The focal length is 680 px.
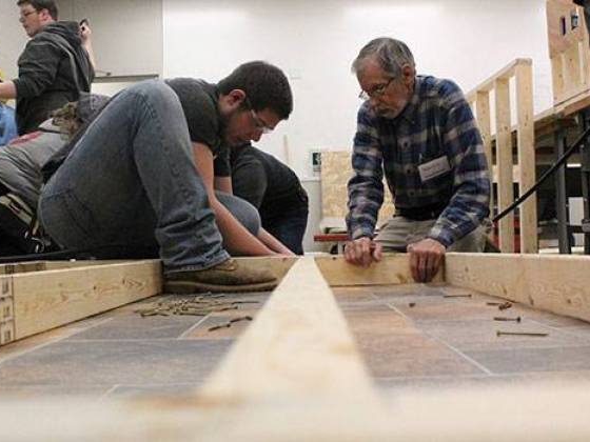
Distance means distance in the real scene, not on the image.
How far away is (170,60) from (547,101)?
4676 millimetres

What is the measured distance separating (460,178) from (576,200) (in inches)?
205

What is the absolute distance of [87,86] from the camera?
3.67 metres

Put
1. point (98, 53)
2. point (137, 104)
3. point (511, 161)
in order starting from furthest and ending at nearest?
point (98, 53) → point (511, 161) → point (137, 104)

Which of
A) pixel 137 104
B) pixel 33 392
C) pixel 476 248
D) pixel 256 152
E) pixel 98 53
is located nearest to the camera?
pixel 33 392

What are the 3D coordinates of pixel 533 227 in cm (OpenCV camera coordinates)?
(137, 4, 389)

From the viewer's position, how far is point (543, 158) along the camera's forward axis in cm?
494

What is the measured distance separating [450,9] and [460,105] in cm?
632

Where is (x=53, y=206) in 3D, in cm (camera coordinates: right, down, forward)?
(-78, -5, 218)

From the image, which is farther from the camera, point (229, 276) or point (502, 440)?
point (229, 276)

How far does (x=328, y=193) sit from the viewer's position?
8266mm

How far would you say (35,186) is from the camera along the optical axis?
268cm

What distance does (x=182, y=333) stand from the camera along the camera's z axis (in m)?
1.32

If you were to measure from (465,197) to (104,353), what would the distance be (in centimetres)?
178

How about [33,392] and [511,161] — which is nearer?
[33,392]

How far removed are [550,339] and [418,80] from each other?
1.79 meters

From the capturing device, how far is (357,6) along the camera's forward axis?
856 centimetres

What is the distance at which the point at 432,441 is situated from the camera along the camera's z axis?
11.5 inches

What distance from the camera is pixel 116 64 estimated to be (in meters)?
8.30

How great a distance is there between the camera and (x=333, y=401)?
1.13 feet

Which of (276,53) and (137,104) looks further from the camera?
(276,53)

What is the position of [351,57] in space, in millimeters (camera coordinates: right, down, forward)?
(707, -2057, 8484)

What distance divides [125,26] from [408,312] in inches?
301
